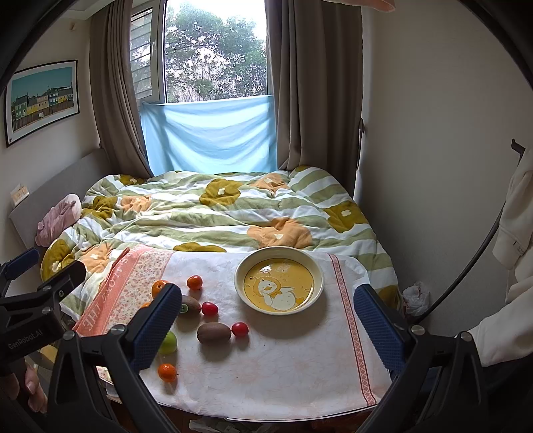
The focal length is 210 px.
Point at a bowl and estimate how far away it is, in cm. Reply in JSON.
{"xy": [289, 253], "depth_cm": 51.4}
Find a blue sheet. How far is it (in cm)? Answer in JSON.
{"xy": [225, 136], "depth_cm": 149.4}
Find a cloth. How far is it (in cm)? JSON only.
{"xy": [317, 118], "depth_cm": 115.8}
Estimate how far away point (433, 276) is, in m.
0.620
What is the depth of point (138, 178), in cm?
147.7
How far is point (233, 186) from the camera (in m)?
1.133
